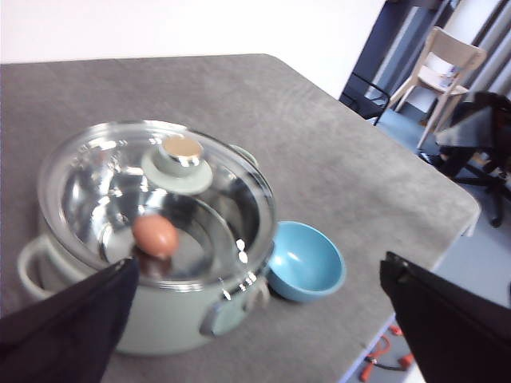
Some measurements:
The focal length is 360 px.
Does the brown egg seen at 156,238 fall inside the right half of the frame?
A: yes B: no
Answer: B
To line up the gripper with the lid, which way, left or right, should the gripper be moved in the camera's view?
A: right B: left
Answer: B
Using top-left origin pixel coordinates, which of the brown egg seen at 156,238 or the lid has the maximum vertical coordinate?
A: the brown egg B: the lid
Answer: A
Is the lid closest to the left or right edge of the photo?
A: right B: left
Answer: B
